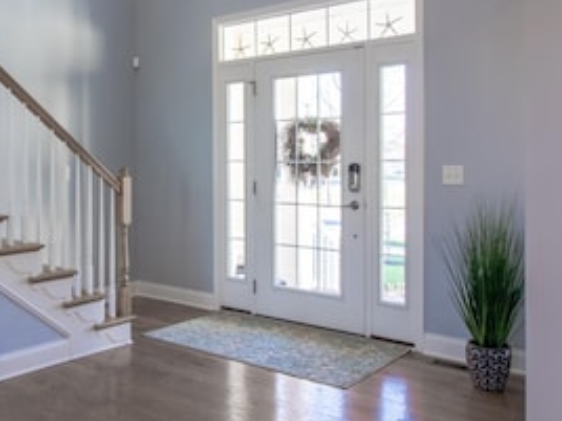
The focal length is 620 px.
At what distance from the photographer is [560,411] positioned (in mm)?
2866

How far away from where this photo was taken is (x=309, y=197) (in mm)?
4782

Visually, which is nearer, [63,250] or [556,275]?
[556,275]

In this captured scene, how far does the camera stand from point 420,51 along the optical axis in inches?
169

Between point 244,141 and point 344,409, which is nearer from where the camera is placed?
point 344,409

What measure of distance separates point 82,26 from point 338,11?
7.21 ft

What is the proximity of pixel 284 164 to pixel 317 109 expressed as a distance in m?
0.49

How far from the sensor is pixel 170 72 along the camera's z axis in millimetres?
5429

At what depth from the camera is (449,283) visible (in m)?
4.32

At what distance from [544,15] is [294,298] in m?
2.74

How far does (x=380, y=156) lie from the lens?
449 cm

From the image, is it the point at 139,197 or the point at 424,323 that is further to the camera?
the point at 139,197

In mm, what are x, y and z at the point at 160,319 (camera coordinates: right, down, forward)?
(-974, 867, 4922)

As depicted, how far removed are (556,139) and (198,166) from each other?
10.1 feet

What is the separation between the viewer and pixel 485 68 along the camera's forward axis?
4137 millimetres

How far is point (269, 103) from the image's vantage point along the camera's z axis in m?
4.90

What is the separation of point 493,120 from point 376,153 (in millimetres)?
735

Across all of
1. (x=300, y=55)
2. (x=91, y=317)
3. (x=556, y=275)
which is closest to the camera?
(x=556, y=275)

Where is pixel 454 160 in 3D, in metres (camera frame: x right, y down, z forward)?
(1.04, -0.33, 4.26)

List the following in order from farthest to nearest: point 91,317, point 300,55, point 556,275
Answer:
point 300,55 → point 91,317 → point 556,275

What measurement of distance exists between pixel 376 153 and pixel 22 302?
100 inches

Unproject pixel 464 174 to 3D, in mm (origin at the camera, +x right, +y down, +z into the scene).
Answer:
(1092, -235, 4235)

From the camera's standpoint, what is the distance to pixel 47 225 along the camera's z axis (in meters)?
4.41
